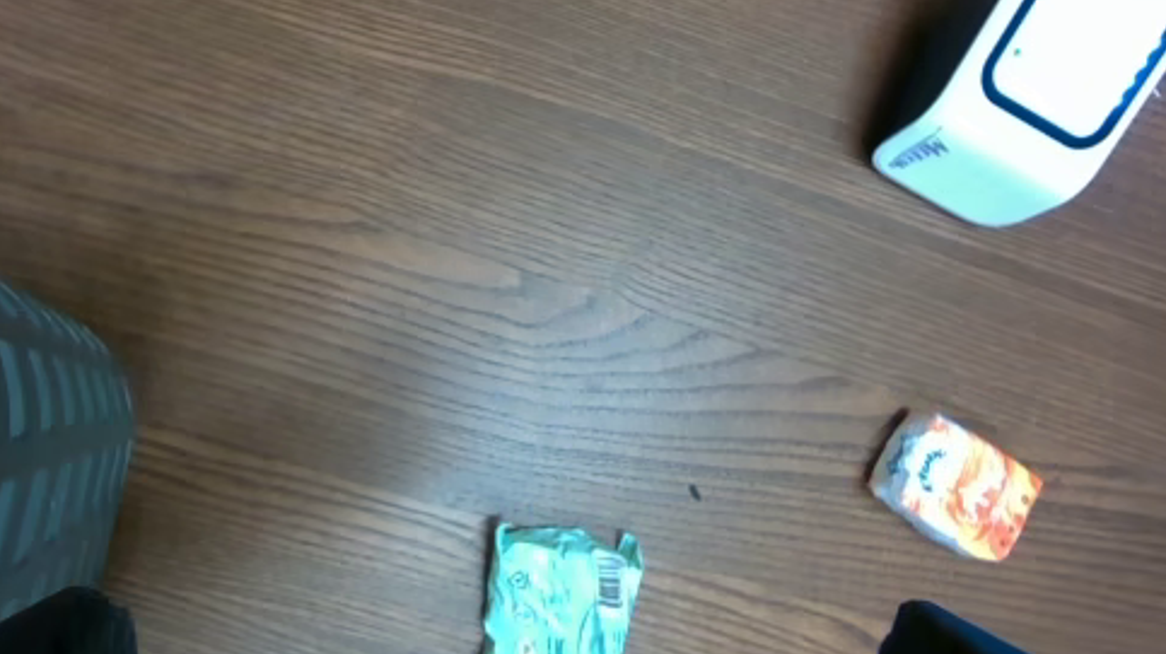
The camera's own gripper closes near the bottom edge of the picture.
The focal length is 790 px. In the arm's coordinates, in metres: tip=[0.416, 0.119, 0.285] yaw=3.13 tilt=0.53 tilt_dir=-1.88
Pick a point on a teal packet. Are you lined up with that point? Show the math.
Teal packet: at (561, 577)
Spot straight below the gripper: (395, 456)
Offset right in the picture ~ 0.078 m
Offset up in the picture ~ -0.056 m
Picture right, in the arm's axes = (cos(yaw), sin(yaw)) = (cos(3.13), sin(3.13)) = (-1.000, 0.012)
Picture up, in the arm's axes = (-sin(yaw), cos(yaw)) = (-0.012, -1.000)
Move = offset right * picture right + offset up * picture up = 0.078 * (-1.000, 0.012) + (-0.056) * (-0.012, -1.000) = (-0.077, 0.057) m
Goal = tip + move = (0.416, 0.119) + (-0.077, 0.057) = (0.339, 0.176) m
Length of the move = sqrt((-0.077)**2 + 0.057**2) = 0.096 m
Lined up (within 0.02 m)? 0.096 >= 0.02, so no
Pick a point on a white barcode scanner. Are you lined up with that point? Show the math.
White barcode scanner: at (1065, 30)
Spot straight below the gripper: (395, 456)
Offset right in the picture ~ 0.300 m
Offset up in the picture ~ 0.200 m
Picture right, in the arm's axes = (cos(yaw), sin(yaw)) = (cos(3.13), sin(3.13)) = (-1.000, 0.012)
Picture up, in the arm's axes = (-sin(yaw), cos(yaw)) = (-0.012, -1.000)
Move = offset right * picture right + offset up * picture up = 0.300 * (-1.000, 0.012) + 0.200 * (-0.012, -1.000) = (-0.302, -0.196) m
Goal = tip + move = (0.416, 0.119) + (-0.302, -0.196) = (0.114, -0.077) m
Length of the move = sqrt((-0.302)**2 + (-0.196)**2) = 0.360 m
Lined up (within 0.02 m)? 0.360 >= 0.02, so no
